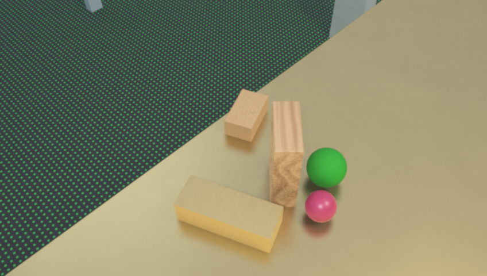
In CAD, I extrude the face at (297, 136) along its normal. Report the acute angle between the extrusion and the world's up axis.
0°

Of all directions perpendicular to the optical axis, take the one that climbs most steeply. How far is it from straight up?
50°

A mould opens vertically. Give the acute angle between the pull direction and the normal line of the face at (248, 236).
90°

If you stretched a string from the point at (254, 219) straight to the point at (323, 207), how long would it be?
9 cm

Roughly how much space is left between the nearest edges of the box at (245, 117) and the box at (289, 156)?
4 cm

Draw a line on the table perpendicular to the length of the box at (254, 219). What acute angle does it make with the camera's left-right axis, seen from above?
67°

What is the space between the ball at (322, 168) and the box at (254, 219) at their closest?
7 cm

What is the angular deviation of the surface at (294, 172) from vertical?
0°

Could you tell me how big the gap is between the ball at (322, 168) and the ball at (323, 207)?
1 cm

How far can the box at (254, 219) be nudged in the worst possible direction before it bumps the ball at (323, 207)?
3 cm

